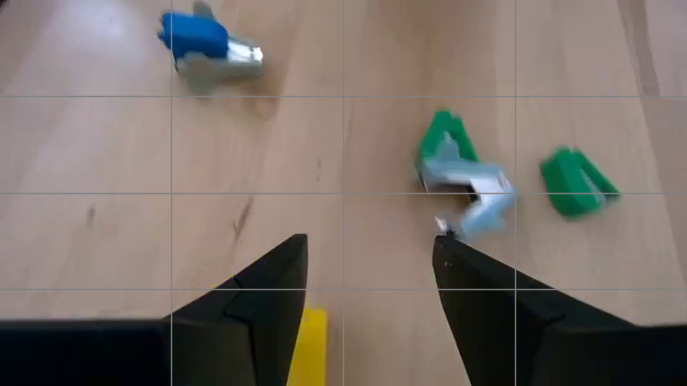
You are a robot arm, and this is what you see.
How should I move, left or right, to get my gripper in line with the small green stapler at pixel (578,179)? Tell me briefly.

Confirmed: right.

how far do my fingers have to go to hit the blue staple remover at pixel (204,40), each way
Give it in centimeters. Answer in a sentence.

You'd move 9.2 cm to the left, 6.8 cm up and 12.8 cm forward.

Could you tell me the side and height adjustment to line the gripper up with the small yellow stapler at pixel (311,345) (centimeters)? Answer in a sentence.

The move is 2.4 cm to the left and 6.0 cm down.

